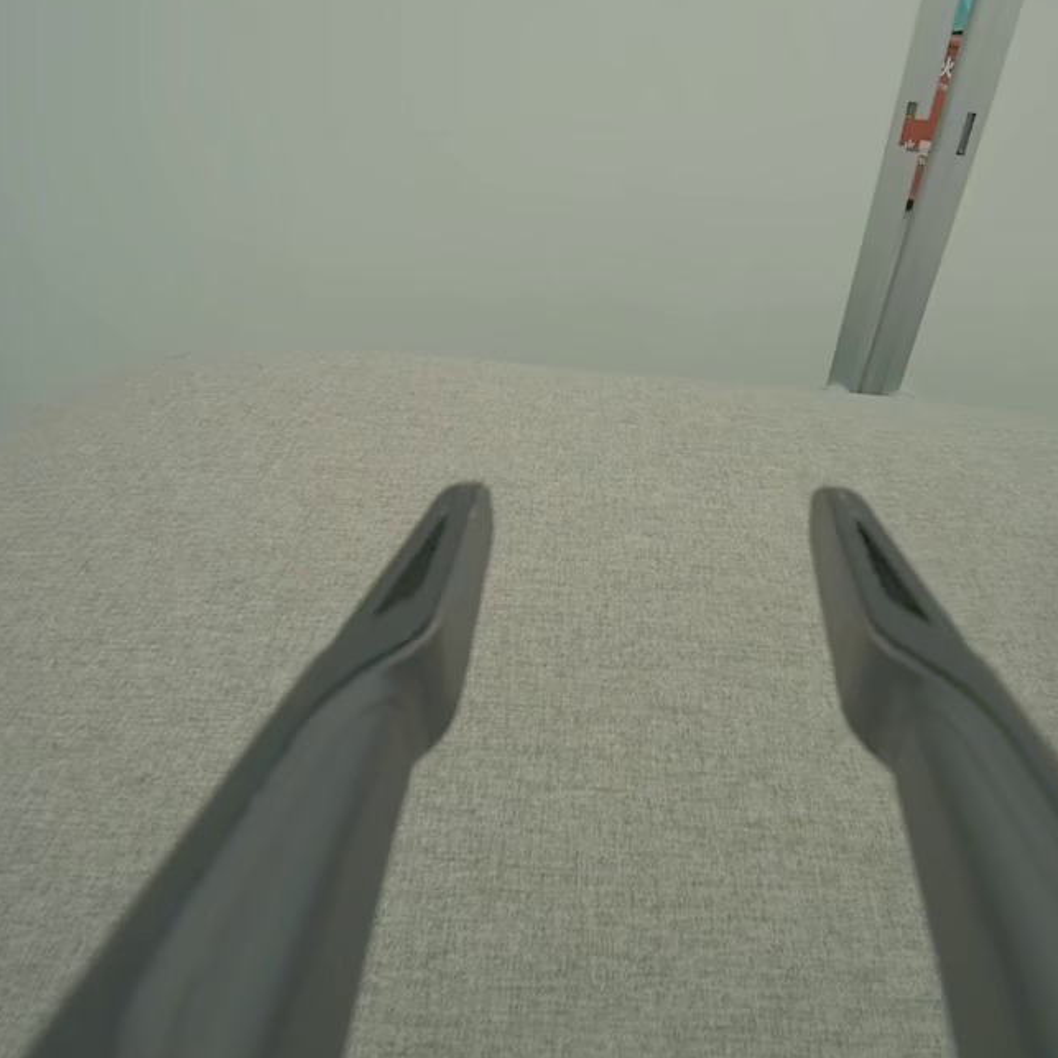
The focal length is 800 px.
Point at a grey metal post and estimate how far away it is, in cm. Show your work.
Pixel: (907, 267)
Opposite edges: (897, 133), (977, 154)
Size in the image = √((977 − 897)² + (154 − 133)²) = 83 px
Real size ≈ 7.2 cm
Depth = focal length × real size ÷ size in the image = 800 × 7.2 ÷ 83 = 69.4 cm
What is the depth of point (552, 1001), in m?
0.180
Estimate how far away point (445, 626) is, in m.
0.084
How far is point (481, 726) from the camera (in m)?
0.238
